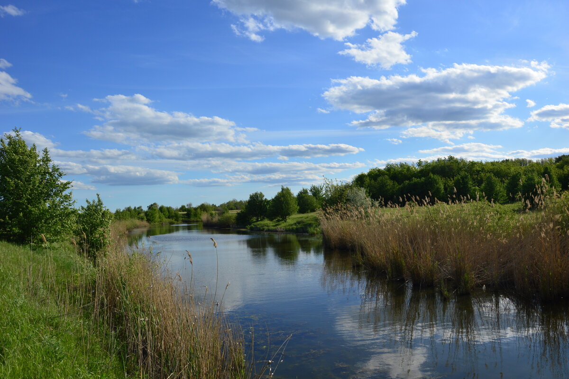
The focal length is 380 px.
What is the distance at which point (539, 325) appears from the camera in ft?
23.8

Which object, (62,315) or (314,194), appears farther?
(314,194)

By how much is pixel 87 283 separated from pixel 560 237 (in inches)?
408

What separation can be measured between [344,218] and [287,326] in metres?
14.0

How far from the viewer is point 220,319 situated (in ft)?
19.4

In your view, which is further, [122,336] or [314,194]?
[314,194]

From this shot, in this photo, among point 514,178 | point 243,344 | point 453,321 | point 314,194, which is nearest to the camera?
point 243,344

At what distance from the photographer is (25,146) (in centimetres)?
1644

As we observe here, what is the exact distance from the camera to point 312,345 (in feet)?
23.0

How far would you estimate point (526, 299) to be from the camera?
8742mm

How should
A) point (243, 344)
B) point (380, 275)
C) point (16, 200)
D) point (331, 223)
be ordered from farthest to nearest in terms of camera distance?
point (331, 223) > point (16, 200) > point (380, 275) > point (243, 344)

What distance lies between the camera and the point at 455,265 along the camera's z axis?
9984 millimetres

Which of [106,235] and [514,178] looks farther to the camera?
[514,178]

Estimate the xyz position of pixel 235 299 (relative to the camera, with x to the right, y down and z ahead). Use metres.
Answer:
(-1.35, 3.06, 10.56)

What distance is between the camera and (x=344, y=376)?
5688mm

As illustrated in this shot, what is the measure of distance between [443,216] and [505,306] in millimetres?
3778

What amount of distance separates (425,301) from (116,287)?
23.1ft

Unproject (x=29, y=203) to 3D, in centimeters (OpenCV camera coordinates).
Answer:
(-1023, 58, 1523)

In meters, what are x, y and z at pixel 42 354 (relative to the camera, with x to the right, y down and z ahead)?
(-2.78, 1.89, 4.36)

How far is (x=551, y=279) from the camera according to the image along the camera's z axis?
825cm

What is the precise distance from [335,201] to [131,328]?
1046 inches

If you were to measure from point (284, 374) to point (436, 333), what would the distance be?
3233 mm

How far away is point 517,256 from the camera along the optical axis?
9.23 metres
